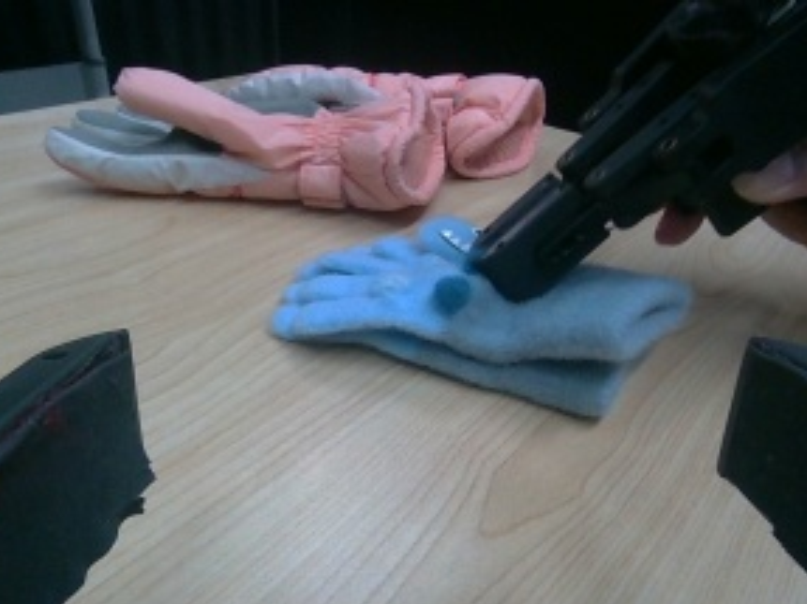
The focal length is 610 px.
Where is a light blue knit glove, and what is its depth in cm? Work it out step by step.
Location: (389, 296)
Opposite edges: (313, 264), (645, 350)
Apparent span = √((645 − 313)² + (350 − 264)²) = 343 px
Actual span ≈ 12.8 cm
Distance from the camera = focal length × actual span ÷ apparent span = 610 × 12.8 ÷ 343 = 22.8 cm
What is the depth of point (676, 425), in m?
0.197
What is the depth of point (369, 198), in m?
0.305
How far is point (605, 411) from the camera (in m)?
0.197
